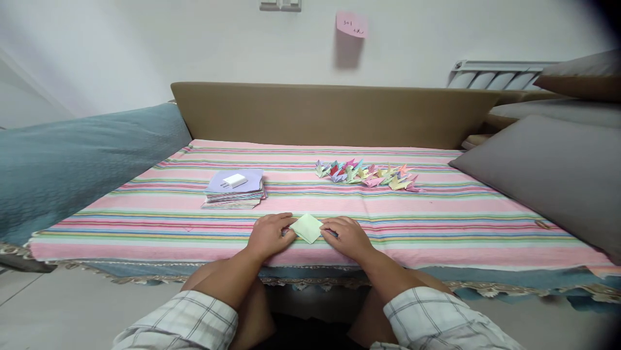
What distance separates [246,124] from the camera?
743mm

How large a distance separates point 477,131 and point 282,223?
1239 millimetres

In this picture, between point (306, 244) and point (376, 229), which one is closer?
point (306, 244)

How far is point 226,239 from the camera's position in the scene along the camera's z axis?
0.354 meters

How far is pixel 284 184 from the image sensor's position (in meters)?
0.535

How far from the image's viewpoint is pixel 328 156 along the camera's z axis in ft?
2.434

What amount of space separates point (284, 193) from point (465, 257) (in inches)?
18.46

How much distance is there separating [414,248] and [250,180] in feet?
1.501

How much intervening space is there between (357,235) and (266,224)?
190 mm

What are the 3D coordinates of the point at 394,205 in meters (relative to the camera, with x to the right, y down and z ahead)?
(0.263, 0.114, 0.454)

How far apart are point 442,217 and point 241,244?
525 millimetres

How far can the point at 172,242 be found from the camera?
34.7 cm

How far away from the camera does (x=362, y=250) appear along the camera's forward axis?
295 mm

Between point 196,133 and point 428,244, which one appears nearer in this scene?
point 428,244

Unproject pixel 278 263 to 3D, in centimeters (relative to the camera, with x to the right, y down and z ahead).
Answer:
(-6.0, 26.4, 35.2)

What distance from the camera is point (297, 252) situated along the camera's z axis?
0.341 m

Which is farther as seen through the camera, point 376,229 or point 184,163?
point 184,163

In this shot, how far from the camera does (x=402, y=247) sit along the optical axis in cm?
34.9

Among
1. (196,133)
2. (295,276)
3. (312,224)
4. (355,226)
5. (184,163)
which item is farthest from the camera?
(196,133)

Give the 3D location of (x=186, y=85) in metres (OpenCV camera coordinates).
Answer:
(-0.520, -0.525, 0.685)

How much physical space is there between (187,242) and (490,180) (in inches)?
38.20

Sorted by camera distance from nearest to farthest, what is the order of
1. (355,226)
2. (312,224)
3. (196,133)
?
1. (355,226)
2. (312,224)
3. (196,133)

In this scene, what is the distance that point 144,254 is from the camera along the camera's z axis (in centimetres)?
36.5
